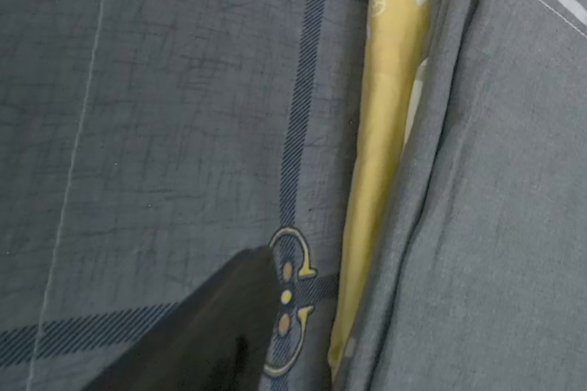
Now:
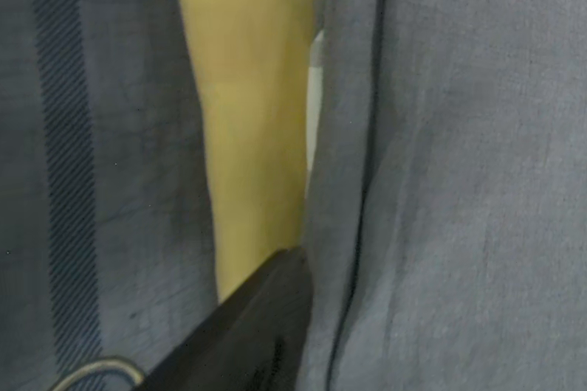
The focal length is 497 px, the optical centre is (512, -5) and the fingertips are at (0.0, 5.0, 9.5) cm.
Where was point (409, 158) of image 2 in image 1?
[462, 139]
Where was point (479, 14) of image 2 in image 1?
[508, 70]
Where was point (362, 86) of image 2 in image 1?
[445, 89]
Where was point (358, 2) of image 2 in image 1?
[450, 42]
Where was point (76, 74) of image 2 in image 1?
[312, 56]
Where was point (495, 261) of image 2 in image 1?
[503, 242]
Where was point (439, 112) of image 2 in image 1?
[481, 119]
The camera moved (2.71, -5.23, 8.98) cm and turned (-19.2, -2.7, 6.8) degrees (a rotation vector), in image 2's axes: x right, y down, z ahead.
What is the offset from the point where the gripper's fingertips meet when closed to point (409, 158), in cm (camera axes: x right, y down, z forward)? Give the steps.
In image 1: (462, 139)
Lens distortion: small
Without the rotation = (462, 139) rotated by (19.2, 2.7, -6.8) degrees = (494, -28)
Parallax in y = -28 - 158 = -186 px
Pixels from centre = -28 - (-5) = -23 px
Depth = (focal length · move down - pixels from centre · move ahead) / parallax = (497 · (-5.23) - (-23) · 8.98) / (-186) = (-2599.31 - (-206.54)) / (-186) = -2392.77 / (-186) = 12.9 cm
Right of the camera ≈ -2.7 cm
Down from the camera ≈ 4.0 cm
Offset = (right, down, depth) - fingertips = (-2.7, 4.0, 12.9) - (0.0, 5.0, 9.5) = (-2.7, -1.0, 3.4) cm
If I closed now, would that point be between the fingertips? no
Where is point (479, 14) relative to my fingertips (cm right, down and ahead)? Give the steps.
In image 1: (508, 70)
Lens distortion: small
Without the rotation = (508, 70) rotated by (19.2, 2.7, -6.8) degrees = (531, -99)
Parallax in y = -99 - 14 = -113 px
Pixels from centre = -99 - (-5) = -94 px
Depth = (focal length · move down - pixels from centre · move ahead) / parallax = (497 · (-5.23) - (-94) · 8.98) / (-113) = (-2599.31 - (-844.12)) / (-113) = -1755.19 / (-113) = 15.5 cm
Right of the camera = (x - centre x) · depth / focal length = (479 - 512) · 15.5 / 497 = -1.0 cm
Down from the camera = (y - centre y) · depth / focal length = (14 - (-5)) · 15.5 / 497 = 0.6 cm
Offset = (right, down, depth) - fingertips = (-1.0, 0.6, 15.5) - (0.0, 5.0, 9.5) = (-1.0, -4.4, 6.0) cm
If I closed now, would that point be between the fingertips? no
